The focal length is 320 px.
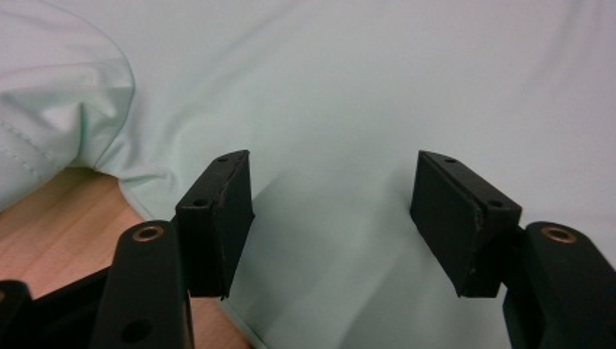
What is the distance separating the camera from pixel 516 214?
7.2 centimetres

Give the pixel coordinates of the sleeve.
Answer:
(51, 109)
